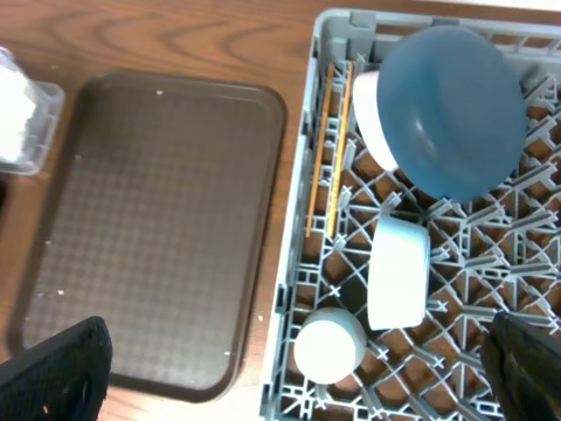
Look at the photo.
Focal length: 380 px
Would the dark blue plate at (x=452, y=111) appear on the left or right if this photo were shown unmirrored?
Right

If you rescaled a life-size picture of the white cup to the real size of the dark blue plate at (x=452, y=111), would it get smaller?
No

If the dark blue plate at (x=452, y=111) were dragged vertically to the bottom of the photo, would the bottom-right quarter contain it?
Yes

